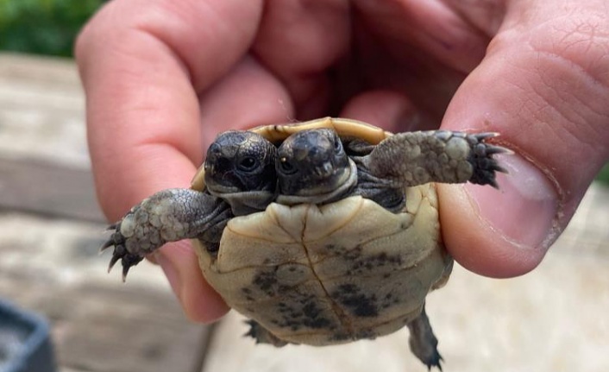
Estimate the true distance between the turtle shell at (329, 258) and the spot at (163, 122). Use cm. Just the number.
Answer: 5.3
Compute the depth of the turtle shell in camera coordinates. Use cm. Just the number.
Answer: 17.1
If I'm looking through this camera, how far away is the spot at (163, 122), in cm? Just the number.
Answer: 21.0
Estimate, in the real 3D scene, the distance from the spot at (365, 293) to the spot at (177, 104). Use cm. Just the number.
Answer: 5.7
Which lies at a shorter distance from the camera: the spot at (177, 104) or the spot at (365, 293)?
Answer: spot at (365, 293)
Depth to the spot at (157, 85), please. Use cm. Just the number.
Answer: 21.6
